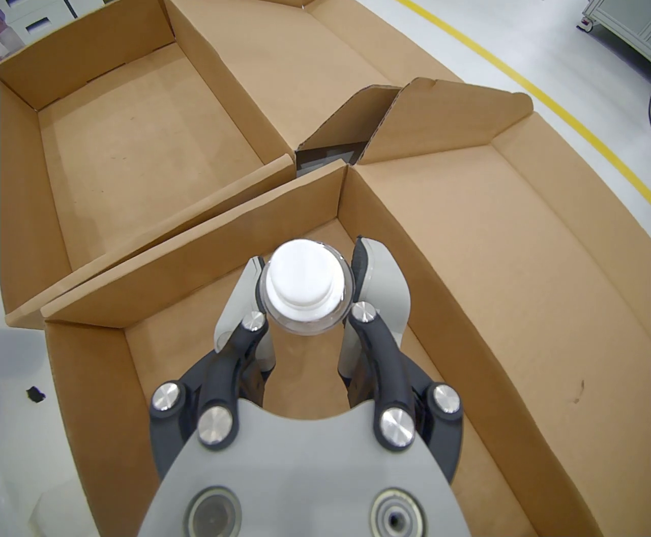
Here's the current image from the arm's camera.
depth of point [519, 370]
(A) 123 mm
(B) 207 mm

(A) 123 mm

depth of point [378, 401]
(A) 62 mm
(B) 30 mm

(A) 62 mm

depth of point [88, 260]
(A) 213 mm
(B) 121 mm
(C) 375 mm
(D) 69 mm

(A) 213 mm

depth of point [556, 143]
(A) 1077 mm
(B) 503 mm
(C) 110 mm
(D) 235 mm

(D) 235 mm

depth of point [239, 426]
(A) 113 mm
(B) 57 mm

(B) 57 mm

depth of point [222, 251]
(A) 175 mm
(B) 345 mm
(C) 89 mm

(A) 175 mm

